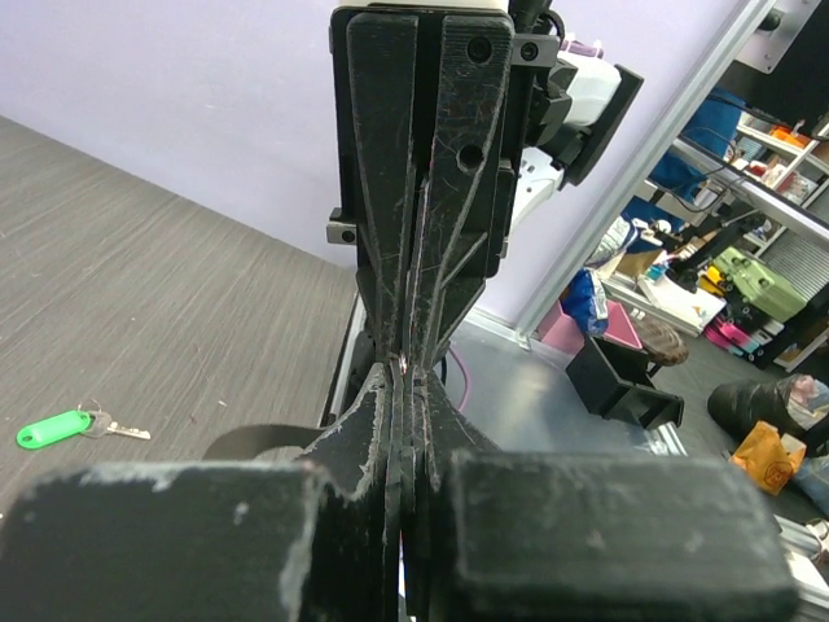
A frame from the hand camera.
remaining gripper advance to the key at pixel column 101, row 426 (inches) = 4.5
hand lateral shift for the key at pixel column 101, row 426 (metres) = 0.254 left
